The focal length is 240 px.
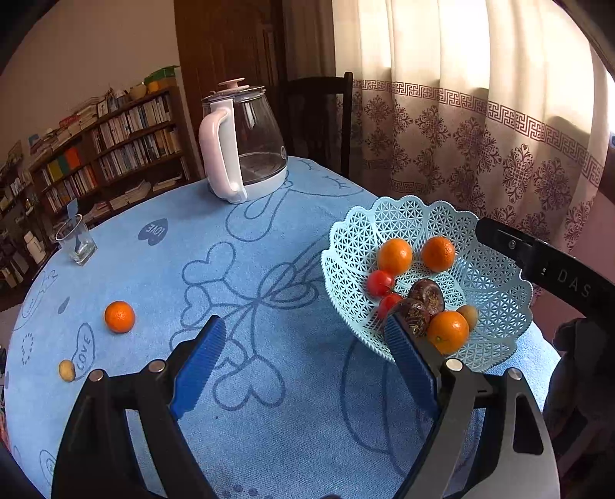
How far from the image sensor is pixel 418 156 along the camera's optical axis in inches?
30.22

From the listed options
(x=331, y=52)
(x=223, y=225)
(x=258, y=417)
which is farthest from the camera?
(x=331, y=52)

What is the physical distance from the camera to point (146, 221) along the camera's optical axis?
37.0 cm

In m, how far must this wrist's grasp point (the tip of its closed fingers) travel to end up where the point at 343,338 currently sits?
0.09

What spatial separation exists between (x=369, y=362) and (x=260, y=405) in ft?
0.32

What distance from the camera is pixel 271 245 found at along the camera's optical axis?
0.29 meters

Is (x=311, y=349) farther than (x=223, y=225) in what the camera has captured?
No

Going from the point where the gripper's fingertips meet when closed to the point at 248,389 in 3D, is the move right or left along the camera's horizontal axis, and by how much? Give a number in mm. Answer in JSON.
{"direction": "left", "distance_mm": 46}

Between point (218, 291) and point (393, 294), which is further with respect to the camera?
point (218, 291)

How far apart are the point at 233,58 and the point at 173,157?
913 millimetres

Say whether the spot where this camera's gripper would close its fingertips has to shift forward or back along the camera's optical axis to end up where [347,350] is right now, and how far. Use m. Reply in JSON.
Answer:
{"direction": "forward", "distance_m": 0.058}

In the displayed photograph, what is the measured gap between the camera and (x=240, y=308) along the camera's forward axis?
0.23 meters

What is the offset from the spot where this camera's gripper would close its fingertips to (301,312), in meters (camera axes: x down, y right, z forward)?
(0.022, -0.003, 0.091)

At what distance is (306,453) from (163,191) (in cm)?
194.5

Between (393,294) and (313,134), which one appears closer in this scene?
(393,294)

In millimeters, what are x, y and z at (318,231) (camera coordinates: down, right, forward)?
(-28, 17, 306)

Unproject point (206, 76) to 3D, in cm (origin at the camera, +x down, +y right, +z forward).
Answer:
(-135.5, -75.8, 132.1)

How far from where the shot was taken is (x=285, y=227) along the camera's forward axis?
31.6 centimetres

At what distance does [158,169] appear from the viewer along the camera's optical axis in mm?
1553

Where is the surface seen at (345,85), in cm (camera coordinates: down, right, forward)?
(-77.3, 18.4, 88.0)

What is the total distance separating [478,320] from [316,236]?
216mm

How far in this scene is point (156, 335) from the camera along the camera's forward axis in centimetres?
20.4

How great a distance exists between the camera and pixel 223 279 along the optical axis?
25.6 centimetres

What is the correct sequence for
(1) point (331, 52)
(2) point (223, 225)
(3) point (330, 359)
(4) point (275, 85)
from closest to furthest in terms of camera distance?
1. (3) point (330, 359)
2. (2) point (223, 225)
3. (1) point (331, 52)
4. (4) point (275, 85)

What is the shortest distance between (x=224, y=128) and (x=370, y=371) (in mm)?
344

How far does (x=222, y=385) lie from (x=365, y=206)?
11.65 inches

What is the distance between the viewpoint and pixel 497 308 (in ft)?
0.57
